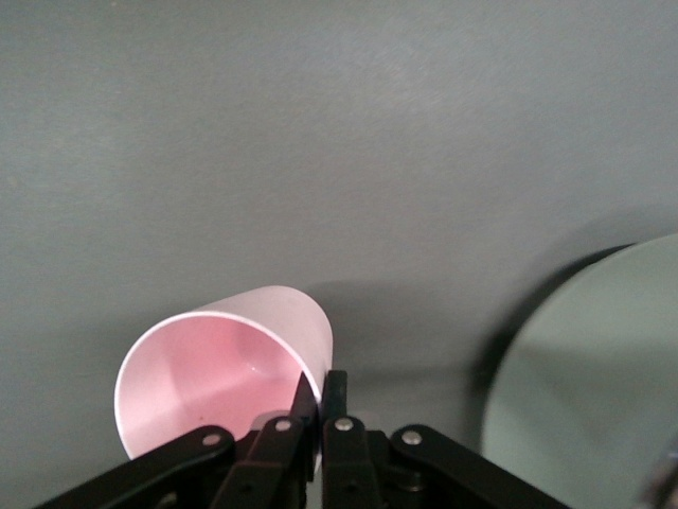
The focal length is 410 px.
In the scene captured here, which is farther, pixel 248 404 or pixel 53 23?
pixel 53 23

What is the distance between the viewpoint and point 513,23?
0.235 metres

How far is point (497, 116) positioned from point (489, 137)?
0.013 metres

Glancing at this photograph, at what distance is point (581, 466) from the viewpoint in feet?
0.701

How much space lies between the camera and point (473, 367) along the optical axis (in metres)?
0.258

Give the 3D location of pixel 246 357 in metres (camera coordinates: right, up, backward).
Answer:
(-0.050, -0.053, -0.214)

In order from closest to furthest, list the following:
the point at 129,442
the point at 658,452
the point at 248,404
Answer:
the point at 129,442
the point at 248,404
the point at 658,452

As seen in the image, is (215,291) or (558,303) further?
(215,291)

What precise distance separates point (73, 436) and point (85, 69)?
22.2cm

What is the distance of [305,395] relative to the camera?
0.141m

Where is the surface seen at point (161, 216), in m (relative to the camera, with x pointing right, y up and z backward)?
(-0.106, 0.023, -0.241)

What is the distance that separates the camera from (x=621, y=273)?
205 mm

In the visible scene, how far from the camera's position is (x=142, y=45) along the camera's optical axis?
230 millimetres

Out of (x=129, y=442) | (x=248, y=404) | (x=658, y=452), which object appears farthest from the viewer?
(x=658, y=452)

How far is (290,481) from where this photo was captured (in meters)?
0.102

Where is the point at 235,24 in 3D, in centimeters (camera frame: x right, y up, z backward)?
(-6.0, 13.1, -23.0)

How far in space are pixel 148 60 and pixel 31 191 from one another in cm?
10.3

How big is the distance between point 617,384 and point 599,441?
33 mm

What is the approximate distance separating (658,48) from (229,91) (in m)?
0.252

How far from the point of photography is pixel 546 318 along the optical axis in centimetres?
22.6

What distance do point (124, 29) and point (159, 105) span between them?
45 mm

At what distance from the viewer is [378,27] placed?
23.3 centimetres

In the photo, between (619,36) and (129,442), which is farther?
(619,36)
